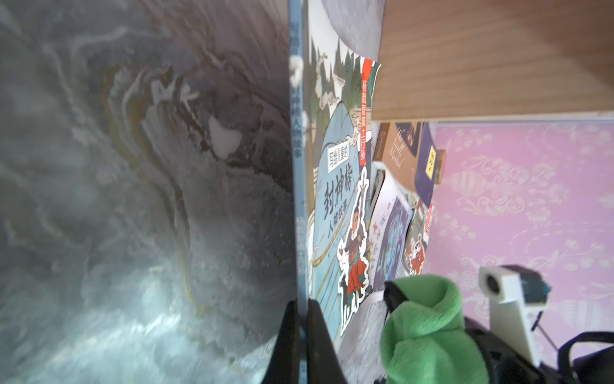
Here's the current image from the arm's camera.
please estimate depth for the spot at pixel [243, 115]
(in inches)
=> 5.0 inches from the camera.
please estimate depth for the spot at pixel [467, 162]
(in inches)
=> 28.0 inches from the camera.
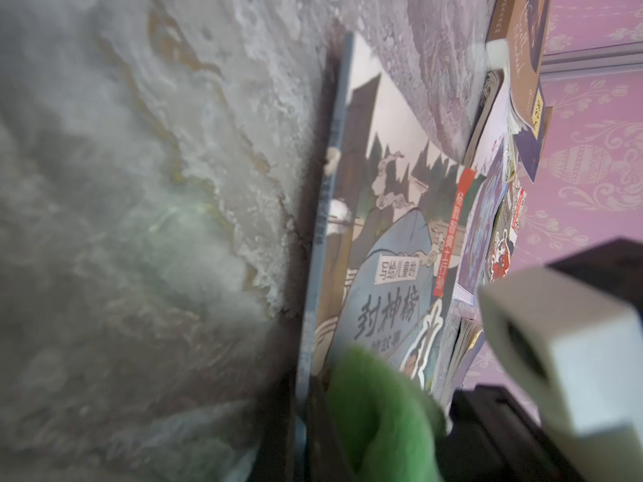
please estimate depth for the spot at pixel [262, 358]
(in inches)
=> 3.3 inches from the camera.
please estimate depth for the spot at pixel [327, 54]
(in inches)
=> 3.1 inches from the camera.
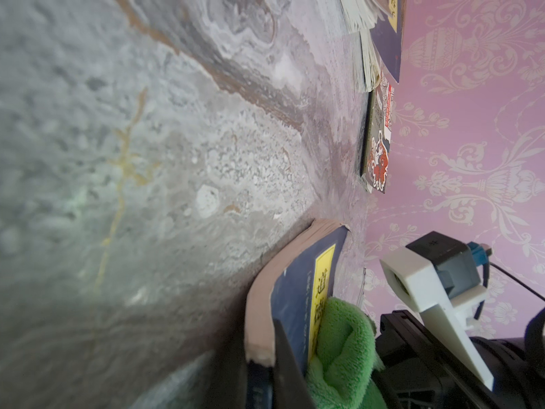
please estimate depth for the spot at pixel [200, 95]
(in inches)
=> 2.6 inches from the camera.
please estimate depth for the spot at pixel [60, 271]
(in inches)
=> 1.6 inches from the camera.
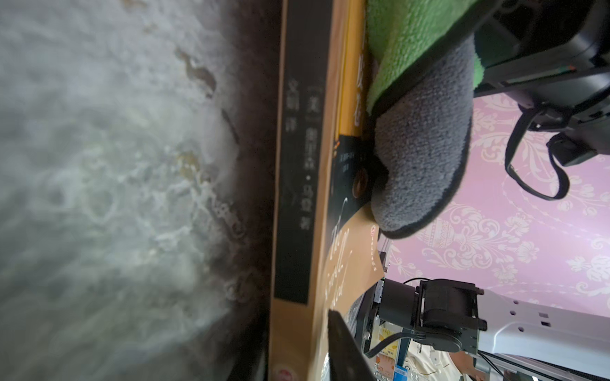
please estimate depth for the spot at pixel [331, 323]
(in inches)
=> 3.3 inches from the camera.
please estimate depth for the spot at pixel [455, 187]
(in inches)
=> 3.9 inches from the camera.
